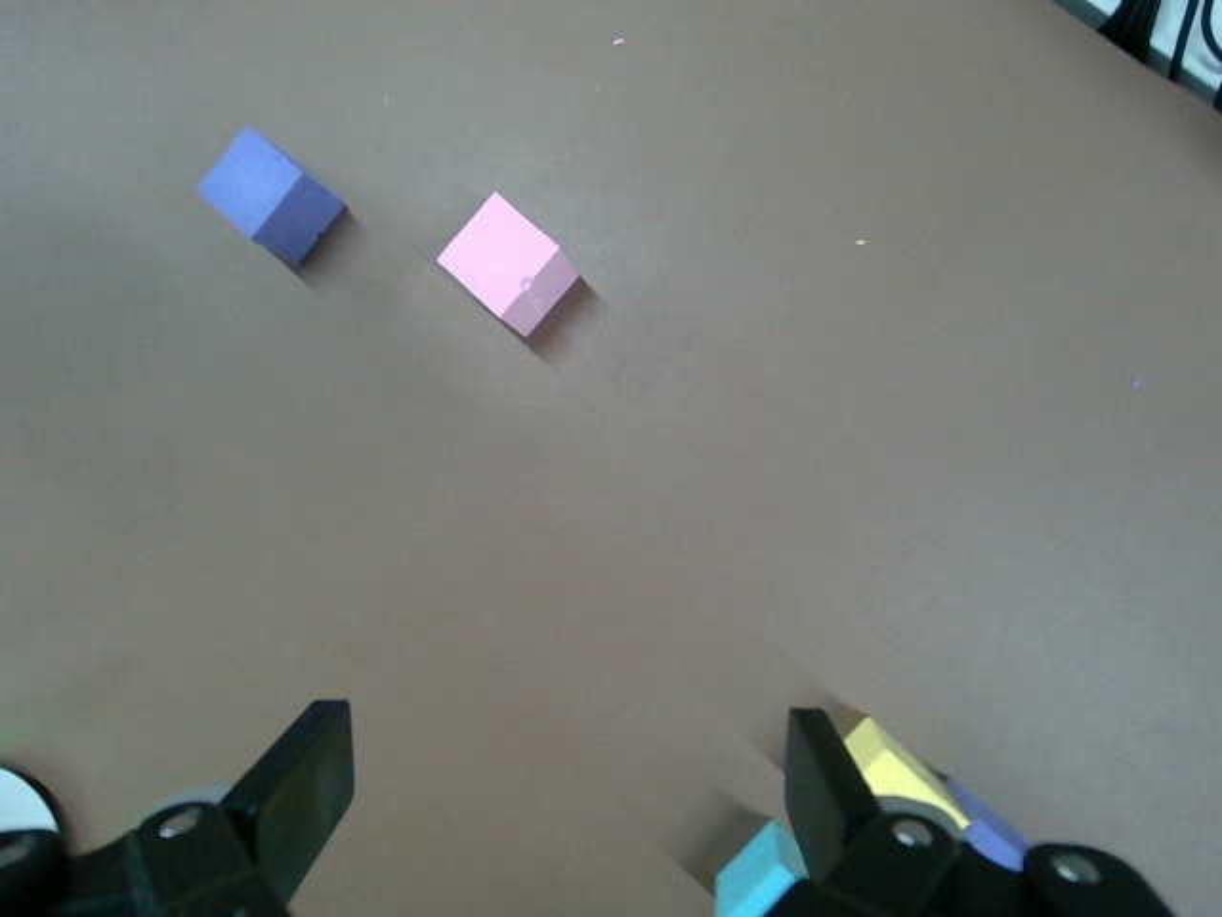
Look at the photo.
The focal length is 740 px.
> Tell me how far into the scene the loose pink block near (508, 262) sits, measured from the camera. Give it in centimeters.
approx. 47.7 centimeters
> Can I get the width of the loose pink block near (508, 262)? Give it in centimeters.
approx. 8.1 centimeters
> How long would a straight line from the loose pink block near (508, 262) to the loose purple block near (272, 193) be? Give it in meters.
approx. 0.182 meters
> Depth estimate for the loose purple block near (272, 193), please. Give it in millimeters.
approx. 510 millimeters
